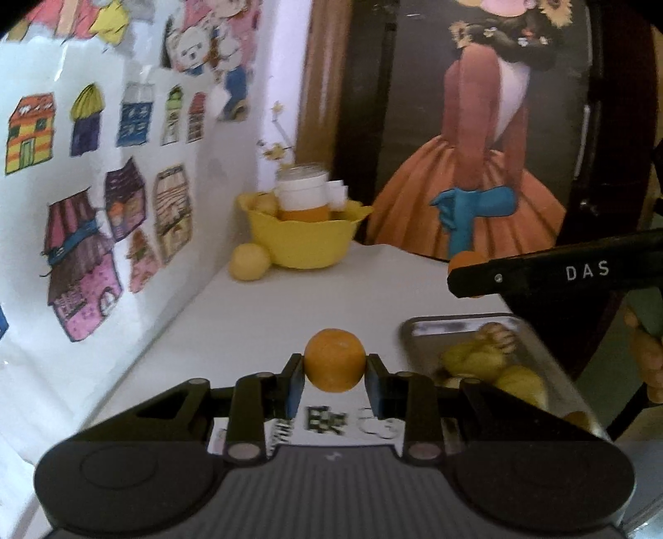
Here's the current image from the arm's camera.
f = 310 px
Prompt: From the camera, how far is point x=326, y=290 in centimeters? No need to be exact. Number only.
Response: 45

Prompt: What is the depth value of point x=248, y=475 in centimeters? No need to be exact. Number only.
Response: 5

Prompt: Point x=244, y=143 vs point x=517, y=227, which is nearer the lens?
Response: point x=244, y=143

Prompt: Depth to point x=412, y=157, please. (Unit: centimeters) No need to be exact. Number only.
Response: 73

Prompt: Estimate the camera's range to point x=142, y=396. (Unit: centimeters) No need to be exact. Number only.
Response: 23

